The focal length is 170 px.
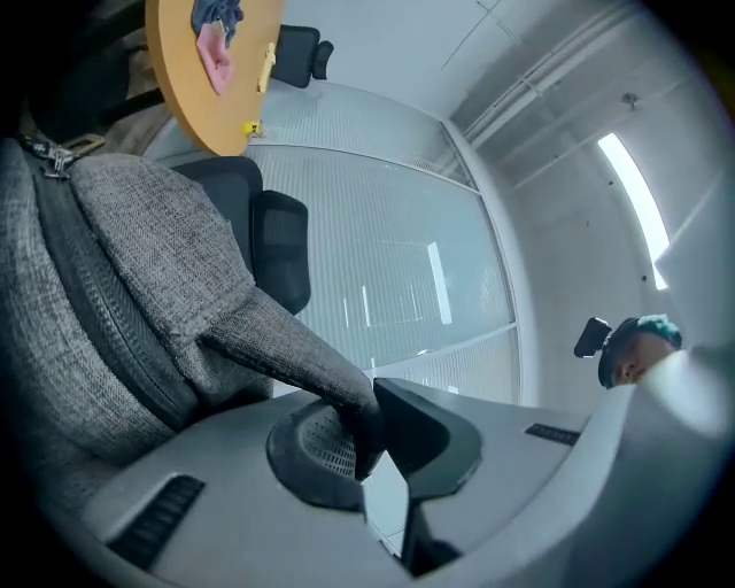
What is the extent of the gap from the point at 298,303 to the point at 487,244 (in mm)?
1295

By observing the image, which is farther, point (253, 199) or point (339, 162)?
point (339, 162)

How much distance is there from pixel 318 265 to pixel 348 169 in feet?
1.781

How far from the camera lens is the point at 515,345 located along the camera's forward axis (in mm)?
1026

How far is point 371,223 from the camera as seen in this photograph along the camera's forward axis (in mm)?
761

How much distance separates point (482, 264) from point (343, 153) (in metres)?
1.083

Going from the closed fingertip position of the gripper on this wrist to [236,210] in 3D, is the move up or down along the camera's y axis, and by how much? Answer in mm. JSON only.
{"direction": "up", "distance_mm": 249}

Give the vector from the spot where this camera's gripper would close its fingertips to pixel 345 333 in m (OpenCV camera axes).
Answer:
(-0.094, 0.102, 0.530)

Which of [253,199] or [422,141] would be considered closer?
[253,199]

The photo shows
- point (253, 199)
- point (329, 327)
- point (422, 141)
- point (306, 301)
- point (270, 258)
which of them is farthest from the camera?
point (422, 141)

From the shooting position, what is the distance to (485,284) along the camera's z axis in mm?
999

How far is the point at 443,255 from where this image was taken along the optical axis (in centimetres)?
89.5

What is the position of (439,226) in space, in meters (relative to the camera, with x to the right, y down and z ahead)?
(0.410, -0.380, 0.924)

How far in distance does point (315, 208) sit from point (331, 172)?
0.763 ft

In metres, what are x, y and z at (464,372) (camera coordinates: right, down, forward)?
(0.510, 0.424, 0.801)

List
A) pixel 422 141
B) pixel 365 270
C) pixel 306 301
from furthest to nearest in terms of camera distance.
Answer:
1. pixel 422 141
2. pixel 365 270
3. pixel 306 301

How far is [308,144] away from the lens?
70.6 cm

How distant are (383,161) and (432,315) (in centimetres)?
89.7

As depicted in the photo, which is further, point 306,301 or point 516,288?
point 516,288

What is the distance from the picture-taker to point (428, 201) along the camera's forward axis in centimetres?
93.2

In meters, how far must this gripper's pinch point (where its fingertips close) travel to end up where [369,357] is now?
0.583

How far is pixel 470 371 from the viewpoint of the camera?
2.682 feet

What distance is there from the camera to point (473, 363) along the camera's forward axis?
83.6cm

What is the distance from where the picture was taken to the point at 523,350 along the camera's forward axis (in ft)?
3.410

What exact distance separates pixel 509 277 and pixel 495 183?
1.097 m

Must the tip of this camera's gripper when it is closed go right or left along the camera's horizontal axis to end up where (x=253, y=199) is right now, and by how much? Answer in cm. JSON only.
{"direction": "left", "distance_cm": 29.1}

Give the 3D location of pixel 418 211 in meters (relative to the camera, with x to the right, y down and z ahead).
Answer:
(0.277, -0.444, 0.883)
